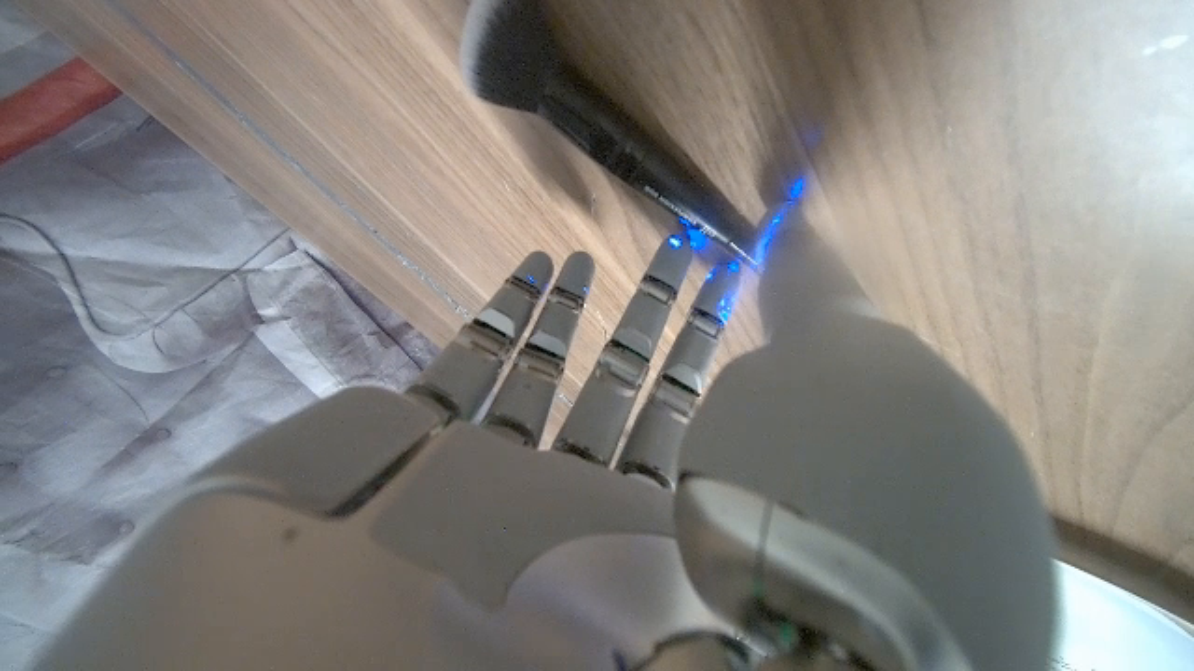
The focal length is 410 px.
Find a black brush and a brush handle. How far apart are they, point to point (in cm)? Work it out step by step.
Black brush: pixel (519, 75), depth ≈ 12.8 cm
Brush handle: pixel (583, 112), depth ≈ 13.2 cm
Gap across the image ≈ 2.1 cm
Depth gap = 13.2 − 12.8 = 0.4 cm
Straight-line distance = √(gap across the image² + depth gap²) = √(2.1² + 0.4²) = 2.1 cm
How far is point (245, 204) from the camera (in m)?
0.519
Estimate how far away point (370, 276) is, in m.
0.515
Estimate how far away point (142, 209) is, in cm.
47.0
